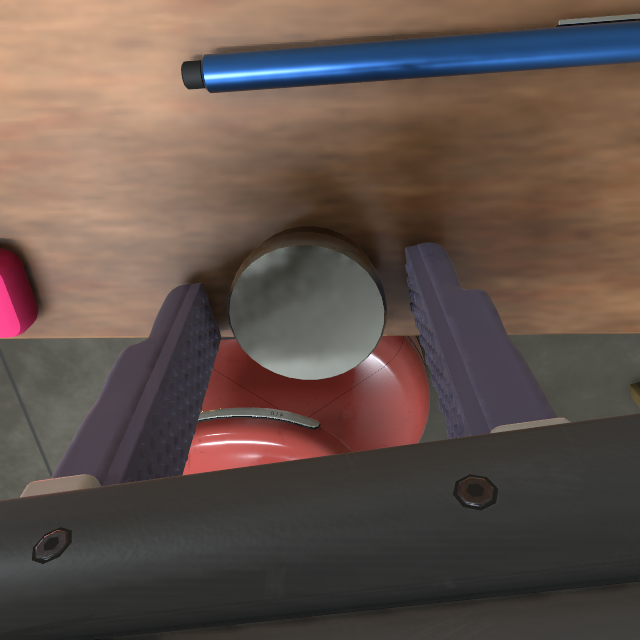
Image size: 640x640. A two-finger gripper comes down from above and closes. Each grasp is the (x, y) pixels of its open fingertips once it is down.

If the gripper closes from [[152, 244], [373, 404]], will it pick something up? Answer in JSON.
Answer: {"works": false, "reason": "blocked"}

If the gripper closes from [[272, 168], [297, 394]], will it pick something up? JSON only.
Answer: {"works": true}

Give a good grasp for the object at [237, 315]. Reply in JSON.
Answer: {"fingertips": [[308, 150], [311, 403]]}

